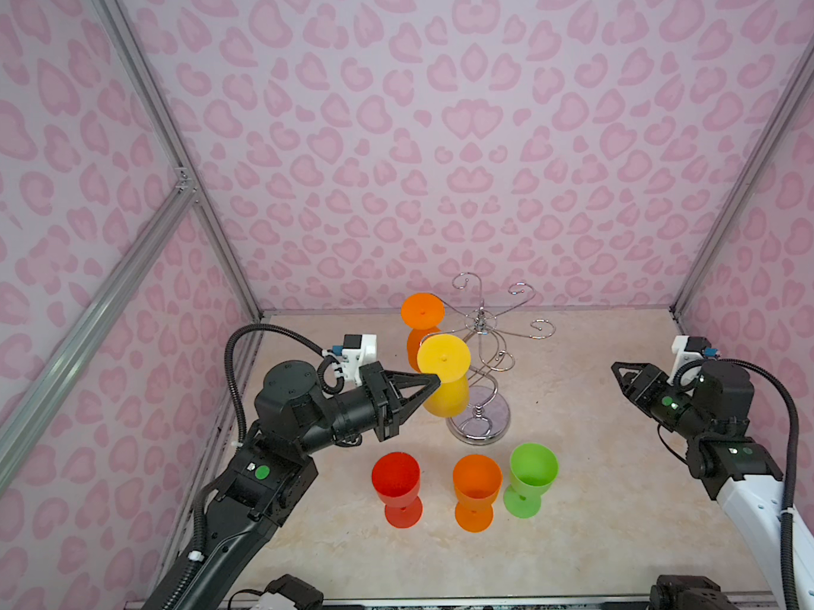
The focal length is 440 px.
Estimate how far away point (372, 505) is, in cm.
89.1
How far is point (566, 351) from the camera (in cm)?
114.0
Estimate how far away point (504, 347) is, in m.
0.827
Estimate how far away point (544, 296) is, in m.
1.241
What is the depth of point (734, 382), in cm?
57.1
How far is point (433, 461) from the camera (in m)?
0.953
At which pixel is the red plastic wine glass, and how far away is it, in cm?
(397, 476), 78.8 cm
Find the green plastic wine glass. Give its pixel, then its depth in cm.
(533, 468), 82.4 cm
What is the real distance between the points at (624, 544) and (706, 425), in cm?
36.5
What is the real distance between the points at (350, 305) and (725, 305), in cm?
96.9
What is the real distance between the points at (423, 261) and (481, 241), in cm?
15.6
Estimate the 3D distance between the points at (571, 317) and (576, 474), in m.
0.462
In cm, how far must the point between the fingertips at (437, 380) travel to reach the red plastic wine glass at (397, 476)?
26.6
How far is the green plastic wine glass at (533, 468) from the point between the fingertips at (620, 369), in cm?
23.8
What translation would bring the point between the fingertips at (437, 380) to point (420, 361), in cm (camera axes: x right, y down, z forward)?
-2.4, -2.7, 1.3
